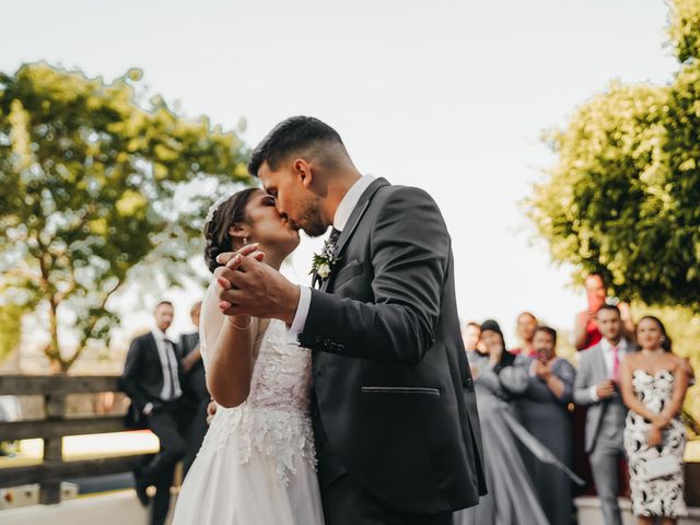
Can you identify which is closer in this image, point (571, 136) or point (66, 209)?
point (571, 136)

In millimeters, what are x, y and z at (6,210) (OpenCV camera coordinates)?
(-9648, -1457, 20906)

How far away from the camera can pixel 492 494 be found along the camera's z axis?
294 inches

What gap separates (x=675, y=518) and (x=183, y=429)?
4.83 m

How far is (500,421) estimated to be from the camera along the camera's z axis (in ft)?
25.1

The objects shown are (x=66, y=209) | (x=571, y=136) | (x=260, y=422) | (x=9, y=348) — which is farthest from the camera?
(x=9, y=348)

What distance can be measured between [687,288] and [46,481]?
13.0 metres

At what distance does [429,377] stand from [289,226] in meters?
0.98

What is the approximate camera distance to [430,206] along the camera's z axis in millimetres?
2340

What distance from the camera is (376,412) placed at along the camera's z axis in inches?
89.7

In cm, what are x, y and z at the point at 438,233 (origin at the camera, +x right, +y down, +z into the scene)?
(27, -9, 227)

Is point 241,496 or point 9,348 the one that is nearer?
point 241,496

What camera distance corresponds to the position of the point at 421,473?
7.43 feet

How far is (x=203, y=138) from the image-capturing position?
963 inches

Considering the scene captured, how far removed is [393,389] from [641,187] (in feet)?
47.3

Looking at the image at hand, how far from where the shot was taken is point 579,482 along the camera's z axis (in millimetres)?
7305

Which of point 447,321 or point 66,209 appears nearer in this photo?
point 447,321

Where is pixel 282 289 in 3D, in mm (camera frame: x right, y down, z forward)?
(-170, 68, 1888)

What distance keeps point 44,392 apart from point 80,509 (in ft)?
3.71

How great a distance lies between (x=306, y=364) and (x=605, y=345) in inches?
197

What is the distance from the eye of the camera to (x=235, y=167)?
81.9ft

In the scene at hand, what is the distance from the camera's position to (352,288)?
2.35 m

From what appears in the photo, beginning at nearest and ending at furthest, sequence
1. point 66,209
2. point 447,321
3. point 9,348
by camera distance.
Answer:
point 447,321, point 66,209, point 9,348
